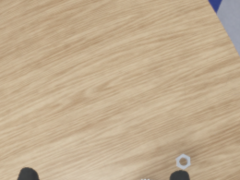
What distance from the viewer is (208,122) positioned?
16.44 inches

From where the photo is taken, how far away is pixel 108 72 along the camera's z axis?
1.486 ft

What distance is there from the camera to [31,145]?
1.398 ft

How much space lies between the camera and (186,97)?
1.416 ft

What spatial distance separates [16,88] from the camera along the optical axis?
458 mm

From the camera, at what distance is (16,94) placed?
454 millimetres

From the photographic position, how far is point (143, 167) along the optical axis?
0.404m
